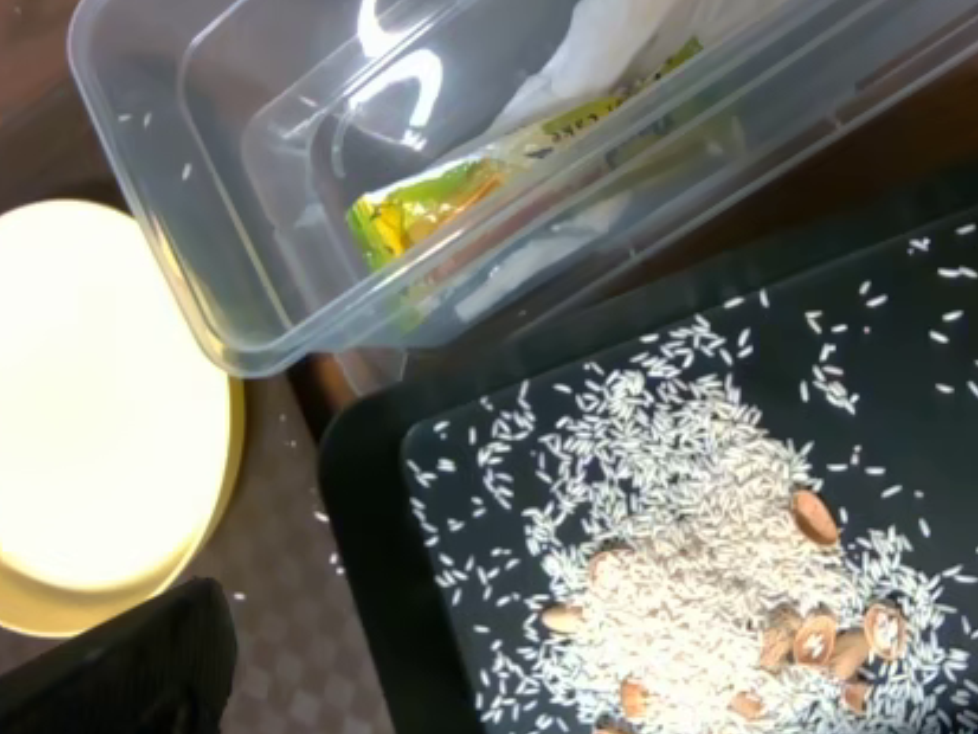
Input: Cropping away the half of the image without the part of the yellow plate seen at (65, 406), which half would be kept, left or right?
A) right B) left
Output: B
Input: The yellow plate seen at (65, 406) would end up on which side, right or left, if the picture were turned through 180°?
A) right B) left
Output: A
